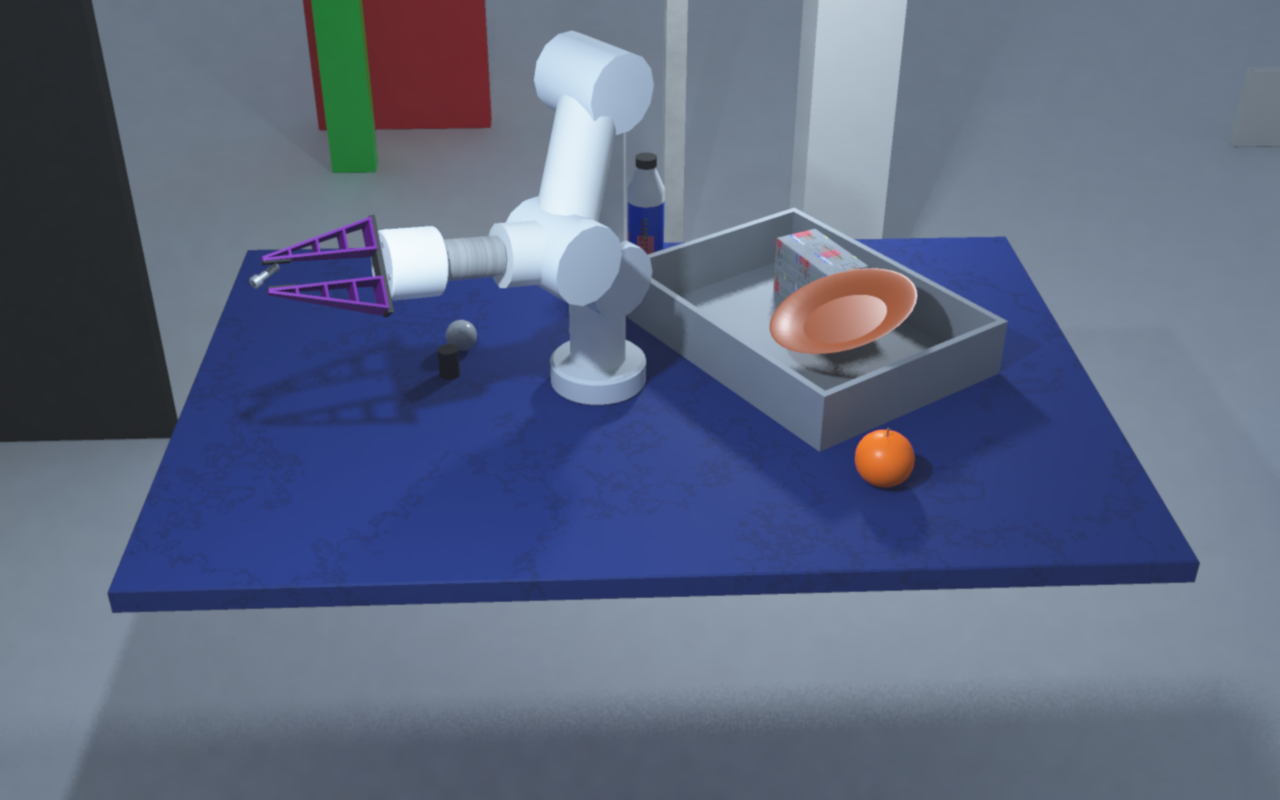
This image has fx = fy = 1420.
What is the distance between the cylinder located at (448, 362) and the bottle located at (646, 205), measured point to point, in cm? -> 40cm
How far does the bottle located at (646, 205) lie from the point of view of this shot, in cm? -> 197cm
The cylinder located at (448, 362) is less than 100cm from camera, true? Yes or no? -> no
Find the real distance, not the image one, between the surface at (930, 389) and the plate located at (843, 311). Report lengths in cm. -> 15cm
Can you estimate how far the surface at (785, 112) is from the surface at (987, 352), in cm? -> 273cm
